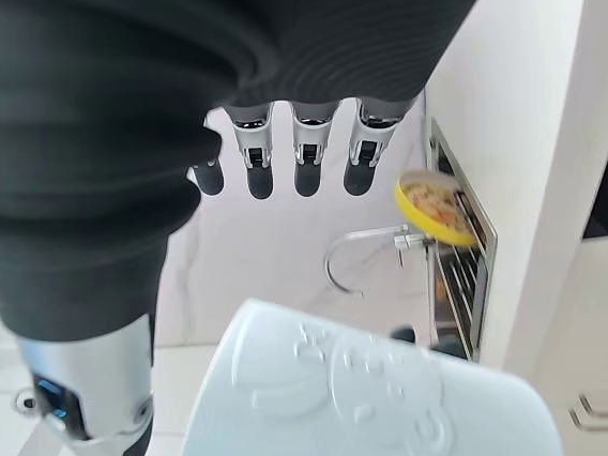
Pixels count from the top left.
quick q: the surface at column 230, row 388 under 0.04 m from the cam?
no
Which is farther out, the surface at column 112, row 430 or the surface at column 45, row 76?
surface at column 112, row 430
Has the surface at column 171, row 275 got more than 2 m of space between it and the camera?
no
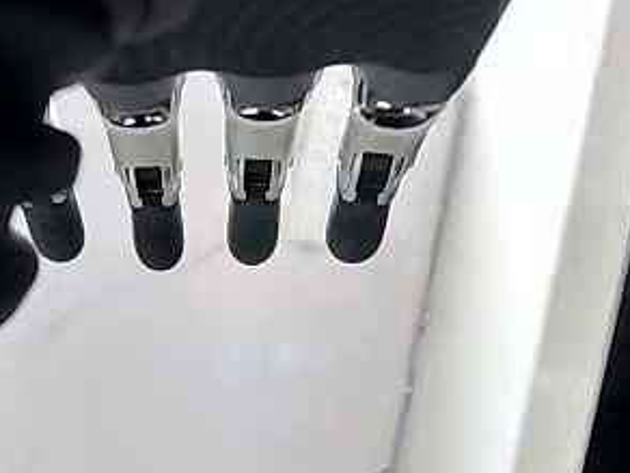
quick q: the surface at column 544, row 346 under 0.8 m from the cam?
yes
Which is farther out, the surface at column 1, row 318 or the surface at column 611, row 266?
surface at column 611, row 266
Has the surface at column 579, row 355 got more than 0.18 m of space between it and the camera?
yes
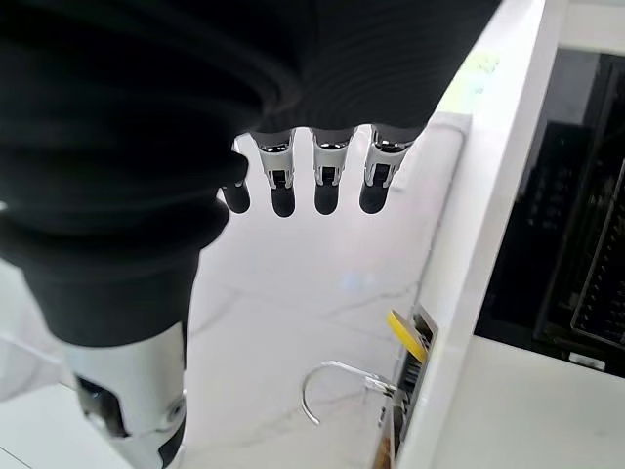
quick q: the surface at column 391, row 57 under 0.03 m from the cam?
no
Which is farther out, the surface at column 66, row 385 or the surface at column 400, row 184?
surface at column 66, row 385
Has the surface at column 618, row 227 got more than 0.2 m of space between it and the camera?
yes
